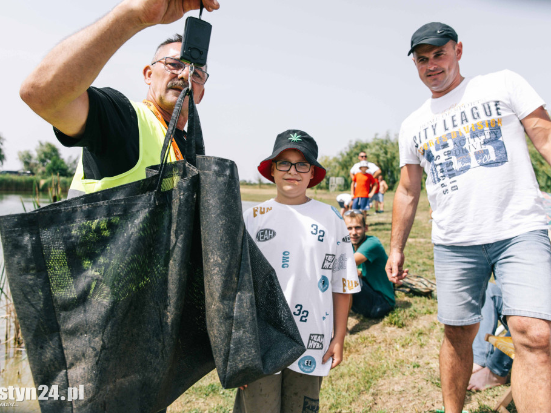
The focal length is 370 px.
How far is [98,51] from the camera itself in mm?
1011

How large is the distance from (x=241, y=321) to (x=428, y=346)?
3.42 meters

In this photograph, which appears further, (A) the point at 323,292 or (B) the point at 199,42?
(A) the point at 323,292

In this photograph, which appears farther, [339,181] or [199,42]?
[339,181]

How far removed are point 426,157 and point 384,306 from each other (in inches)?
98.1

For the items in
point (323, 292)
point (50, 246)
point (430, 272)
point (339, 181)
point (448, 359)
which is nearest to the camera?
point (50, 246)

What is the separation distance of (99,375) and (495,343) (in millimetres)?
2661

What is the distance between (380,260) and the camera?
444cm

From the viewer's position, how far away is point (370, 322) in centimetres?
445

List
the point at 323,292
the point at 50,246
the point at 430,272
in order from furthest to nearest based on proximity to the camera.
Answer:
the point at 430,272, the point at 323,292, the point at 50,246

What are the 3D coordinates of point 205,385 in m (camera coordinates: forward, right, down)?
(3.37, -0.63, 1.62)

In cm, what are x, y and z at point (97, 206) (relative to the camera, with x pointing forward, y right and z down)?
(94, -45, 0)

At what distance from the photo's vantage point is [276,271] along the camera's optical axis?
2.02 metres

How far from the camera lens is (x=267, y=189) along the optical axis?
3845 centimetres

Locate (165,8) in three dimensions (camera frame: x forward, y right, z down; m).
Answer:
(1.06, -0.31, -0.57)

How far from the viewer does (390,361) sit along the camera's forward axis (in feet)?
11.5

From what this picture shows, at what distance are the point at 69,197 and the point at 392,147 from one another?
5301 cm

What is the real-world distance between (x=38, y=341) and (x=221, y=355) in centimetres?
44

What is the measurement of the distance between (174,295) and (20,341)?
4.47 m

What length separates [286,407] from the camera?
198 cm

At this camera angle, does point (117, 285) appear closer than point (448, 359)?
Yes

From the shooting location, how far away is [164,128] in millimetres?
1540

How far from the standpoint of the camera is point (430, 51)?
2.54 m
